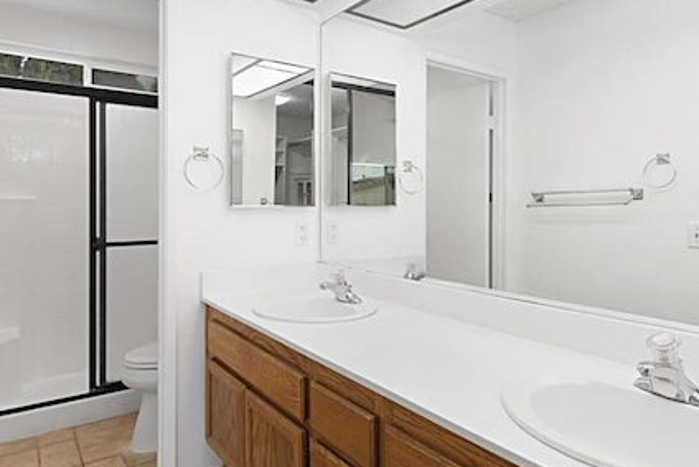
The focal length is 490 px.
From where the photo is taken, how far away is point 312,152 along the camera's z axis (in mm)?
2461

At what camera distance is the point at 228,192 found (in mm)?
2256

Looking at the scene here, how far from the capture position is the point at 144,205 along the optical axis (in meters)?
3.36

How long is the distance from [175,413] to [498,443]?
1.76 m

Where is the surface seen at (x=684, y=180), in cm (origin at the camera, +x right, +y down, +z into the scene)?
(80, -13, 111)

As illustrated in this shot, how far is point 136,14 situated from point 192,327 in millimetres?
2029

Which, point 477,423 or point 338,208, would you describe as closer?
point 477,423

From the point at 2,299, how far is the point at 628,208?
3.39 m

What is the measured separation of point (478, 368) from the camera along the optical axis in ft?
3.96

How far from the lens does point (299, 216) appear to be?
245 cm

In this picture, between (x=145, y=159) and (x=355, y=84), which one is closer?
(x=355, y=84)

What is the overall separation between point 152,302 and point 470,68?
2.61m

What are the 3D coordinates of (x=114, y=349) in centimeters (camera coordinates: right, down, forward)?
(-148, 73, 329)

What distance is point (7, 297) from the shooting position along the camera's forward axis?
3131 mm

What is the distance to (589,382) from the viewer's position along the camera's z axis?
1.07 m

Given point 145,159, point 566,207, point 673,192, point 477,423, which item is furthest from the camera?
point 145,159

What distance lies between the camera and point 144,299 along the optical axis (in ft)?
11.0

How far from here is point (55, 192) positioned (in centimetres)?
319

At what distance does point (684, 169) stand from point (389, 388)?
0.86 meters

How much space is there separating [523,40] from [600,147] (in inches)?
17.4

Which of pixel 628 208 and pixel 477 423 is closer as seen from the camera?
pixel 477 423

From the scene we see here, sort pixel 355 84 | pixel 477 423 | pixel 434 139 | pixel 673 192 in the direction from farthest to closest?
pixel 355 84 → pixel 434 139 → pixel 673 192 → pixel 477 423

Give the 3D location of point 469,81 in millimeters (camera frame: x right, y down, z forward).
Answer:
(417, -525, 1672)
